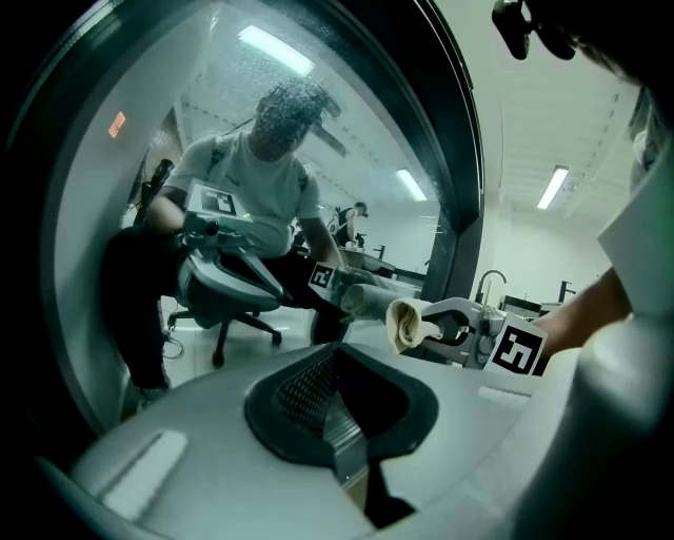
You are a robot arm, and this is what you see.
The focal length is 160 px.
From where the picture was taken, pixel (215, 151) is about 13 inches away.
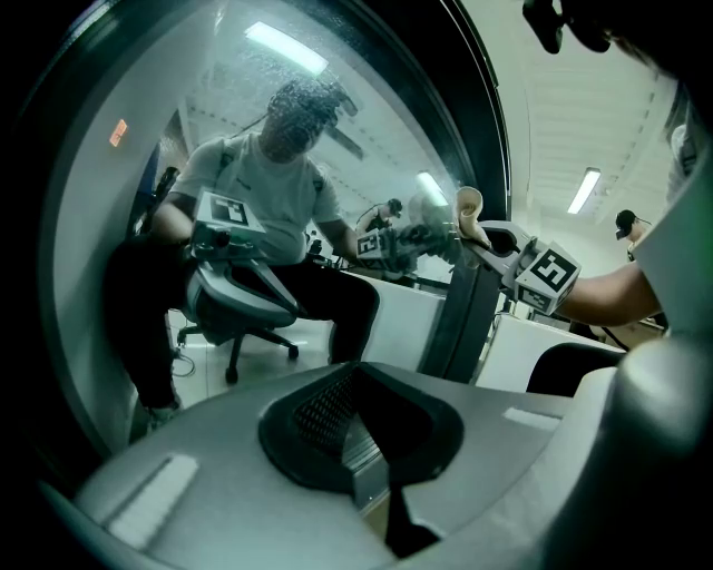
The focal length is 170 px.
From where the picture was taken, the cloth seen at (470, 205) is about 9 inches away.
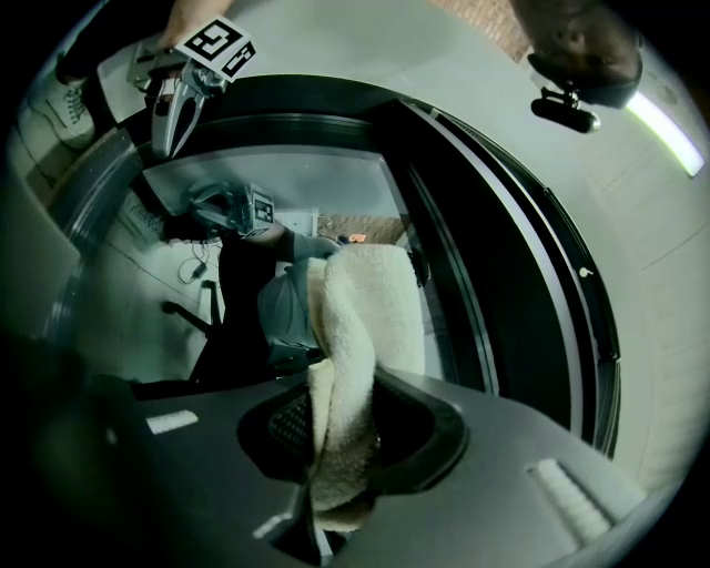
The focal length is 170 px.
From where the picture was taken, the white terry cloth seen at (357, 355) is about 3 inches away.
